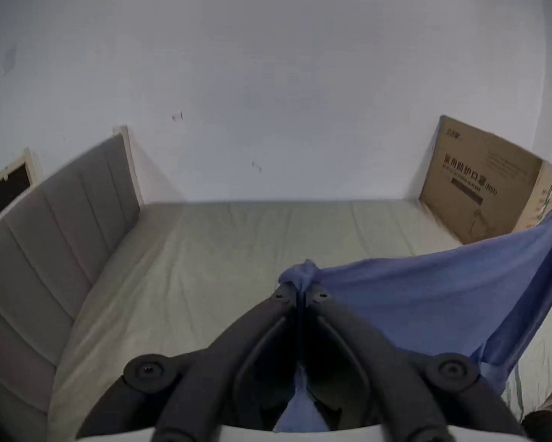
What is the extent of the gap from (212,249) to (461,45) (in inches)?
59.02

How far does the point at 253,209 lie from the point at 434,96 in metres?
1.029

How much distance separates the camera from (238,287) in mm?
601

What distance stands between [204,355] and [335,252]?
0.702 m

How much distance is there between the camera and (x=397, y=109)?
0.772 metres

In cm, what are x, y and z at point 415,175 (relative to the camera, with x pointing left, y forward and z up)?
(-74.9, 97.6, 23.3)

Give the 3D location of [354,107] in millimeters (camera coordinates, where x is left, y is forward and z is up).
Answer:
(-323, 770, 470)

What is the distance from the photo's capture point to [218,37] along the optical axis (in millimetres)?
585

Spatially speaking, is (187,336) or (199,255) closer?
(187,336)

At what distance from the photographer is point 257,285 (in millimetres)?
611

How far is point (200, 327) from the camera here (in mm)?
490

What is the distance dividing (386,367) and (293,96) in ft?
2.852

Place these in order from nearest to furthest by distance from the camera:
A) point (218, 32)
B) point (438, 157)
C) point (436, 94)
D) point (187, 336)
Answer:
point (187, 336) → point (218, 32) → point (436, 94) → point (438, 157)

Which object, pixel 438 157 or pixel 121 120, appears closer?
pixel 121 120

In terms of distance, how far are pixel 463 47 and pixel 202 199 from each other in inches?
61.20

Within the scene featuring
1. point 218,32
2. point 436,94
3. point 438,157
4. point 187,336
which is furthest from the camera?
point 438,157

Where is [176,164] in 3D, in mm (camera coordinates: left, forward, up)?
(443, 872, 237)

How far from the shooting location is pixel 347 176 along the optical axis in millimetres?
959

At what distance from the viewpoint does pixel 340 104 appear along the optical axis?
2.503ft

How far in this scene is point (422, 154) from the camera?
90.7 cm

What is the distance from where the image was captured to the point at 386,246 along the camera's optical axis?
740 mm

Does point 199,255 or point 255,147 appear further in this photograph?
point 255,147

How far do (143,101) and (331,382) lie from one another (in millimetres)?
1014
